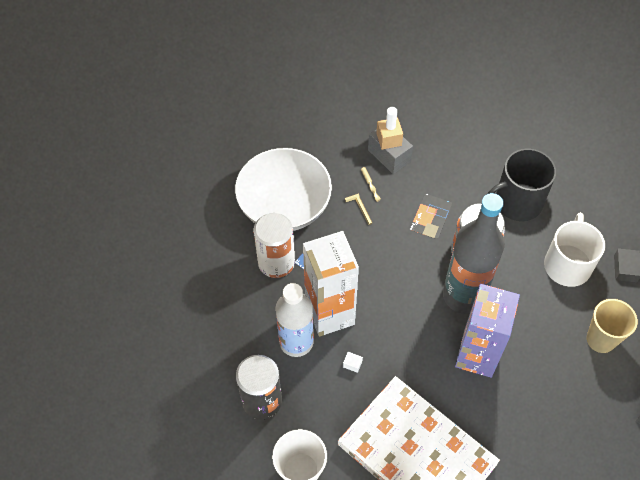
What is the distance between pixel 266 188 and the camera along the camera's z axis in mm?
1637

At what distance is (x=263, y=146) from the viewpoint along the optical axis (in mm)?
1694

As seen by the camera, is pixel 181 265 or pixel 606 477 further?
pixel 181 265

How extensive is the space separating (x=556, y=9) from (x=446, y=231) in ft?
2.044

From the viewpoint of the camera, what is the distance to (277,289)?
153.6 centimetres

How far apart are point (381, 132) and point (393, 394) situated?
48.5 cm

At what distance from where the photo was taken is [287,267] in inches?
60.05

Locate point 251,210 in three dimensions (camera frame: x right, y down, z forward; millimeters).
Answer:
(-126, -54, 1597)

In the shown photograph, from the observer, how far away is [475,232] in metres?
1.325

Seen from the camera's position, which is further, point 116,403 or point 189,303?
point 189,303

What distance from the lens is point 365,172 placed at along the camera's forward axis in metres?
1.650

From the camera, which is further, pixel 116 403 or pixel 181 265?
pixel 181 265

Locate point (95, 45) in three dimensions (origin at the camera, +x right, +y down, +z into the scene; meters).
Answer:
(-0.474, -0.410, 1.829)

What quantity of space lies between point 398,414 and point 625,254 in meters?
0.509

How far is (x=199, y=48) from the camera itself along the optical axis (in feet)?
5.980

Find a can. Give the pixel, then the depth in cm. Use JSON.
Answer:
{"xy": [274, 245], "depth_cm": 144.4}

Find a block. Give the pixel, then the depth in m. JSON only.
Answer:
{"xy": [627, 265], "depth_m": 1.528}

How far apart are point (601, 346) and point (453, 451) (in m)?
0.313

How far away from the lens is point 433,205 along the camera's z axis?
1.622 meters
